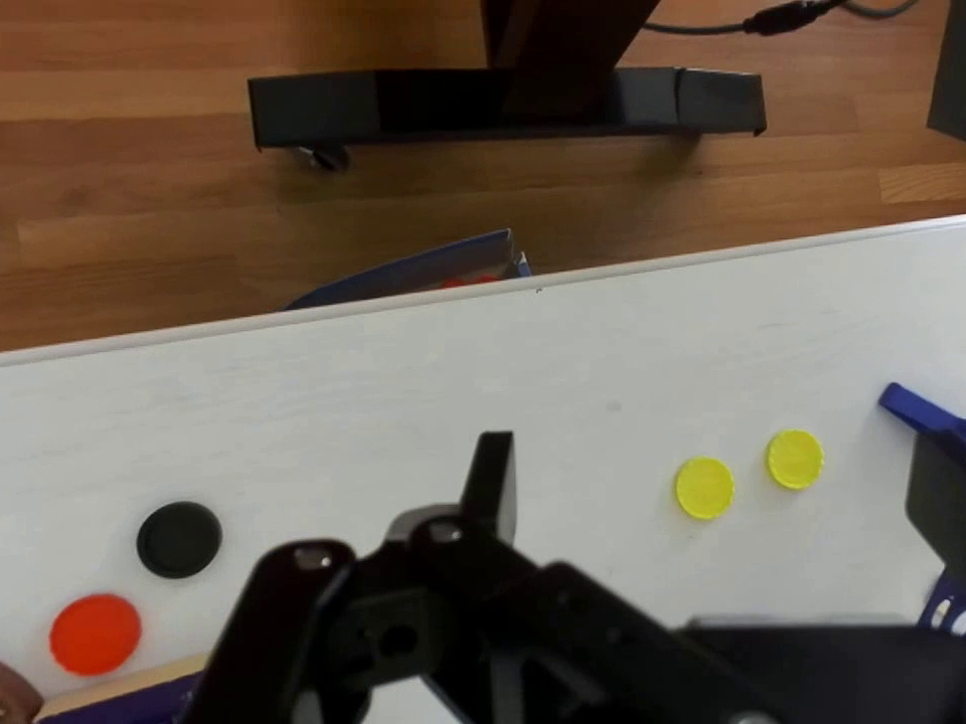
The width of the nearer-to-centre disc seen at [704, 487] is 33mm.
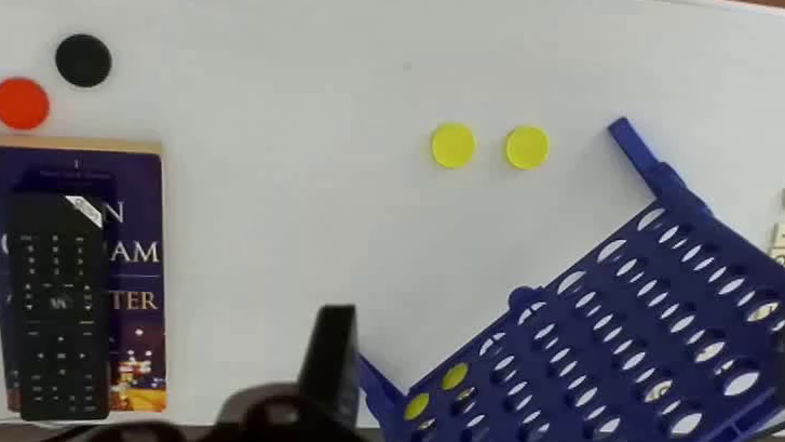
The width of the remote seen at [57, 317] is 63mm.
